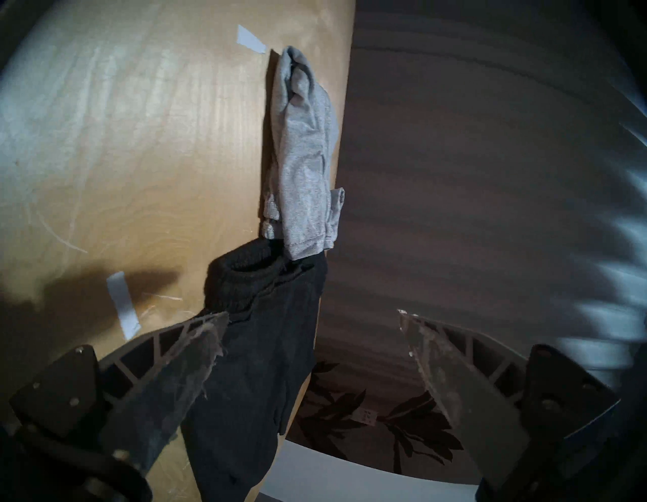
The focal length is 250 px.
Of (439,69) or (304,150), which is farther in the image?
(439,69)

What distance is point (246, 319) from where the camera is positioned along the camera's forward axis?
0.218 m

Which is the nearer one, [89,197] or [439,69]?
[89,197]

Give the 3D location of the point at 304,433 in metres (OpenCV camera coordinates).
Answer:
(-0.074, 0.960, 1.189)

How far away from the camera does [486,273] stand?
3.327 ft

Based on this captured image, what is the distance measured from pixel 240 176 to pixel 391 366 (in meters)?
1.433

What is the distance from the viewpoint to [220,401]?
0.218 meters

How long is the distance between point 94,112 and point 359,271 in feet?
3.785

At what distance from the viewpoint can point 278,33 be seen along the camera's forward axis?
0.208m

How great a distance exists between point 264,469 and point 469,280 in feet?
3.427

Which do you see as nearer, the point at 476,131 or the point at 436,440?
the point at 476,131

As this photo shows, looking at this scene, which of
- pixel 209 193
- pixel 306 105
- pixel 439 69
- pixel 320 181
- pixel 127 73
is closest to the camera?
pixel 127 73

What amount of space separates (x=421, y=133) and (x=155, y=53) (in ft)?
3.266

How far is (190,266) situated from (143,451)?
145 millimetres

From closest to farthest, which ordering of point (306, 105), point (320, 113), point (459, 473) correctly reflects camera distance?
point (306, 105)
point (320, 113)
point (459, 473)

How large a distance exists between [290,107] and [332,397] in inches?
53.81

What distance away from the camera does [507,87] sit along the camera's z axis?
2.447 ft

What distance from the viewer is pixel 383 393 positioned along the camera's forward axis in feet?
4.779

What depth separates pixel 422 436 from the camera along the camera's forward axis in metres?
1.100

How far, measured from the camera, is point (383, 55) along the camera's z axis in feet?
2.738

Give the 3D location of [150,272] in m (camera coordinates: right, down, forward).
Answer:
(-0.105, 0.014, 0.144)

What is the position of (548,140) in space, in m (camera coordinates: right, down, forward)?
(0.877, -0.417, 0.763)

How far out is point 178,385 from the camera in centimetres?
7.0
